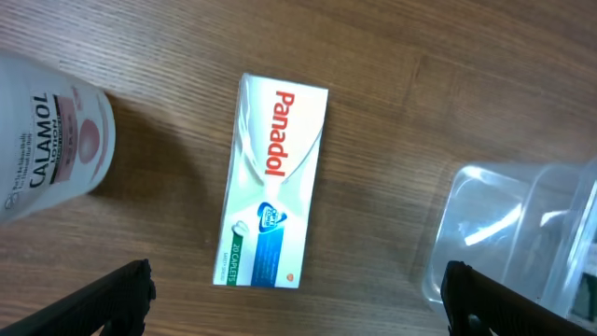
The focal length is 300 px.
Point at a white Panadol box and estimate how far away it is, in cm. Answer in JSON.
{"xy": [281, 110], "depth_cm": 17.0}
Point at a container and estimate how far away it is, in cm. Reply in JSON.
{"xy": [519, 224], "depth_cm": 24.2}
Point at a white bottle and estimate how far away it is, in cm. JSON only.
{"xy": [57, 117], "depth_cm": 11.7}
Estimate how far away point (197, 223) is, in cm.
19.2
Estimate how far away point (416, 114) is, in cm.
21.5
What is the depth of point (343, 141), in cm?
20.6
